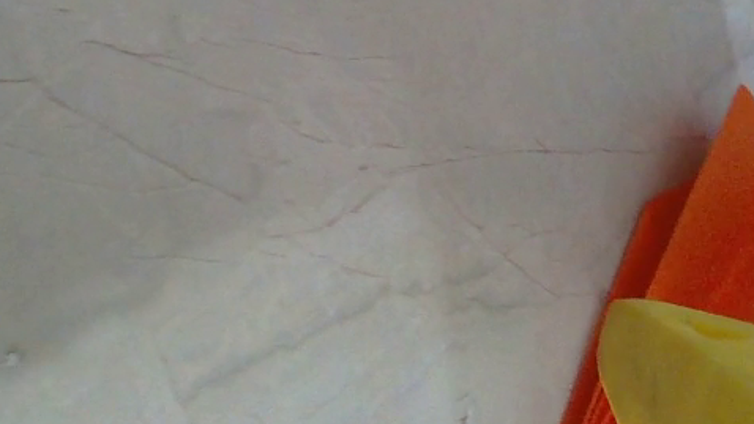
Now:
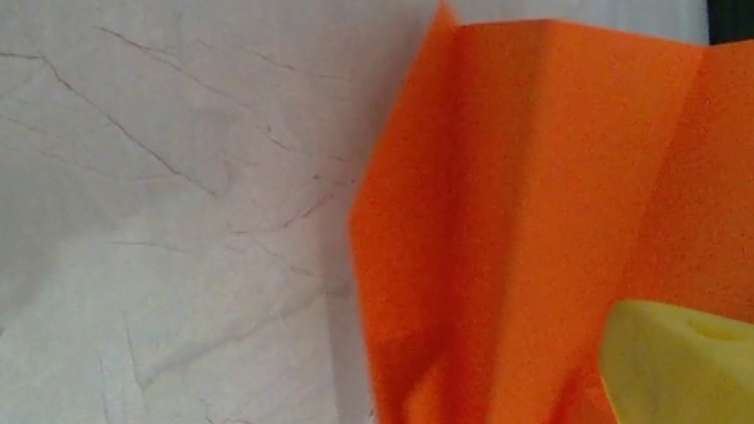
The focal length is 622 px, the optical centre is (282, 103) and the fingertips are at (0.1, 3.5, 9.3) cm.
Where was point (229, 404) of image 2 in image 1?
[286, 418]
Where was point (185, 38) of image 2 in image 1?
[186, 39]
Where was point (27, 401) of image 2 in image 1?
[58, 423]
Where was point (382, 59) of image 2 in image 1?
[430, 30]
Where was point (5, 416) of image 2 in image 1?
out of view
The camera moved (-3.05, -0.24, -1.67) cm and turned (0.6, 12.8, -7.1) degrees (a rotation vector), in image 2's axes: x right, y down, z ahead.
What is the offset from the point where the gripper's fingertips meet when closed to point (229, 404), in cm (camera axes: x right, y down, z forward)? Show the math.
Same point in image 1: (286, 418)
Lens distortion: small
Without the rotation = (286, 418) rotated by (-0.6, -12.8, 7.1) degrees = (103, 425)
Shift in x = 103 − 229 = -126 px
Pixels from centre = 103 − 282 = -179 px
Depth = (focal length × move right − pixels from centre × move ahead) ÷ shift = (622 × (-3.05) − (-179) × (-1.67)) ÷ (-126) = (-1897.1 − 298.93) ÷ (-126) = -2196.03 ÷ (-126) = 17.4 cm
Right of the camera = (x − centre x) × depth ÷ focal length = (229 − 282) × 17.4 ÷ 622 = -1.5 cm
Down from the camera = (y − centre y) × depth ÷ focal length = (404 − 103) × 17.4 ÷ 622 = 8.4 cm
Offset = (right, down, depth) − fingertips = (-1.5, 8.4, 17.4) − (0.1, 3.5, 9.3) = (-1.6, 4.9, 8.1) cm
Would the fingertips close on that exact spot? no
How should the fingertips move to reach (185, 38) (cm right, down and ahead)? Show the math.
Same point in image 1: (186, 39)
Lens distortion: small
Without the rotation = (186, 39) rotated by (-0.6, -12.8, 7.1) degrees = (46, 21)
Shift in x = 46 − 185 = -139 px
Pixels from centre = 46 − 282 = -236 px
Depth = (focal length × move right − pixels from centre × move ahead) ÷ shift = (622 × (-3.05) − (-236) × (-1.67)) ÷ (-139) = (-1897.1 − 394.12) ÷ (-139) = -2291.22 ÷ (-139) = 16.5 cm
Right of the camera = (x − centre x) × depth ÷ focal length = (185 − 282) × 16.5 ÷ 622 = -2.6 cm
Down from the camera = (y − centre y) × depth ÷ focal length = (38 − 103) × 16.5 ÷ 622 = -1.7 cm
Offset = (right, down, depth) − fingertips = (-2.6, -1.7, 16.5) − (0.1, 3.5, 9.3) = (-2.7, -5.2, 7.2) cm
Would the fingertips close on that exact spot? no
